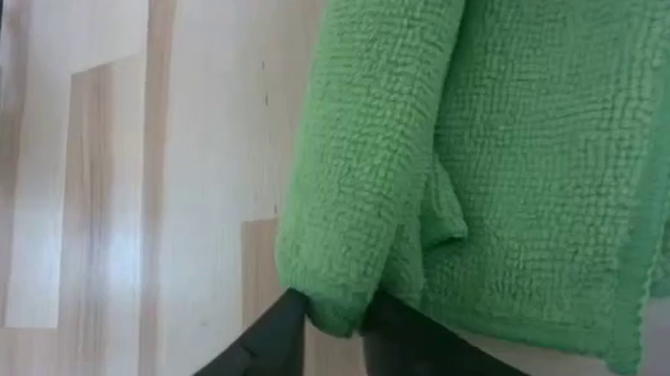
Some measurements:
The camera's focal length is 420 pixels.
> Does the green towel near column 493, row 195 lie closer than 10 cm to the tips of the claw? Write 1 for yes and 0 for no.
1
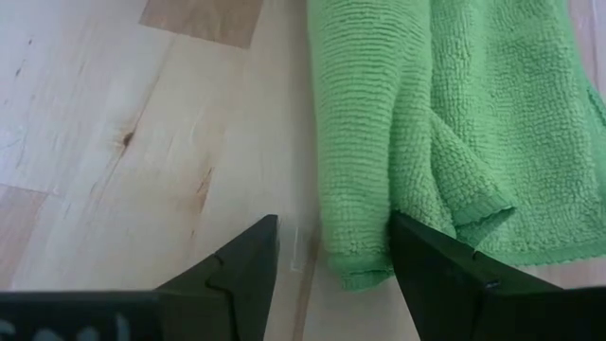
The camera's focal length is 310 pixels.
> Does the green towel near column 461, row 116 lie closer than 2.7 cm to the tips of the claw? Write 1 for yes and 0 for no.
0
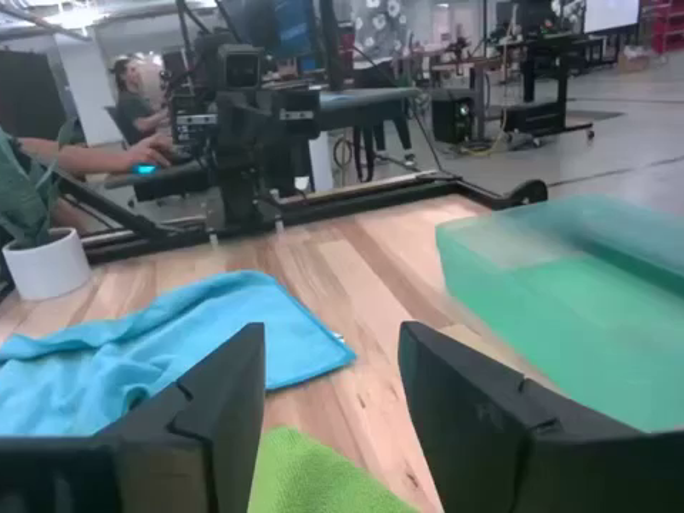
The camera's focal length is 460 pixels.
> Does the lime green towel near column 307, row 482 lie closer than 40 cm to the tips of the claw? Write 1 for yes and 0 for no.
1
